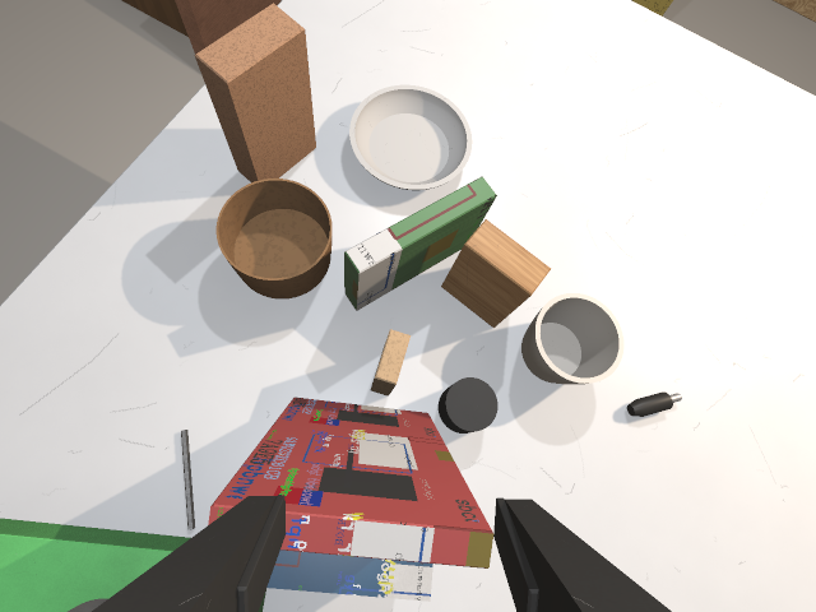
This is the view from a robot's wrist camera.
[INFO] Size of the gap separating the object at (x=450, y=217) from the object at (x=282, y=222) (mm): 16
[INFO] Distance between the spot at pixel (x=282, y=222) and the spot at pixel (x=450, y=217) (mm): 126
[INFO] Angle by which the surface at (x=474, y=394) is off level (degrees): 0
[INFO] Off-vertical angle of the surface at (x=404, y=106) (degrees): 44
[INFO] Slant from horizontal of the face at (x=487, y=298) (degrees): 90
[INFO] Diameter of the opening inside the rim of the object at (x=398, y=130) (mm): 85
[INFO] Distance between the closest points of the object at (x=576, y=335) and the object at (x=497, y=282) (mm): 13
